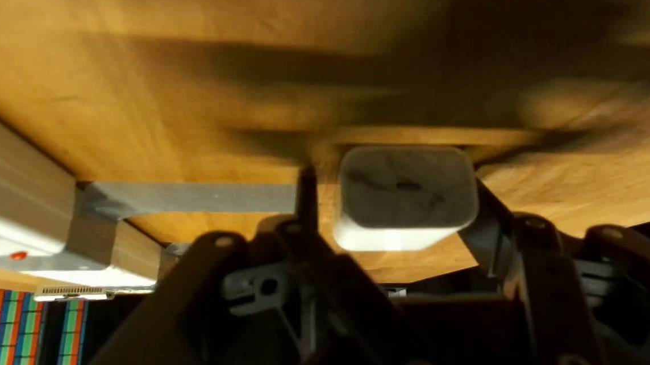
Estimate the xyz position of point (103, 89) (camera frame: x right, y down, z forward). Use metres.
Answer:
(-0.053, -0.022, 0.101)

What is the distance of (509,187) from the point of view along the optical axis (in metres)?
0.19

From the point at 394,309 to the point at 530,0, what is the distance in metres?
0.06

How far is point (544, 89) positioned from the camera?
10.5cm

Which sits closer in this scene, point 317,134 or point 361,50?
point 361,50

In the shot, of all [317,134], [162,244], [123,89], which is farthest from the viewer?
[162,244]

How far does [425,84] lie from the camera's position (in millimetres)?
102

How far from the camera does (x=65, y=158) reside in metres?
0.14

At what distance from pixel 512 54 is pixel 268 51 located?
53 mm

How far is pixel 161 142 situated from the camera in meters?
0.13

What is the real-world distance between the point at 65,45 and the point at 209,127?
44 mm

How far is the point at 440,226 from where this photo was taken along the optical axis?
133 mm

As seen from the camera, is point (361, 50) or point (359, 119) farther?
point (359, 119)

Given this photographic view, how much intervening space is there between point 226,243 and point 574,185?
0.520 ft

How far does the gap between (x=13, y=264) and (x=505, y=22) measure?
20.4cm

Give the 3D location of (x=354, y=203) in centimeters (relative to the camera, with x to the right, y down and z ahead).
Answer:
(0.9, 0.7, 13.4)

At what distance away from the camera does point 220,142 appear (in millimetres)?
132

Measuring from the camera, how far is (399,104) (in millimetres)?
112

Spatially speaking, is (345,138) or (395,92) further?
(345,138)

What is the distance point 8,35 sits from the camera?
81mm

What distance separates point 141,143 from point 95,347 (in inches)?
30.97

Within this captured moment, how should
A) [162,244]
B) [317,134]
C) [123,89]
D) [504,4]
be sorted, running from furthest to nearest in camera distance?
[162,244], [317,134], [123,89], [504,4]

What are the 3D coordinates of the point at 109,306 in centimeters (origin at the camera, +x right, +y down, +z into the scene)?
(-40.3, 23.2, 78.8)
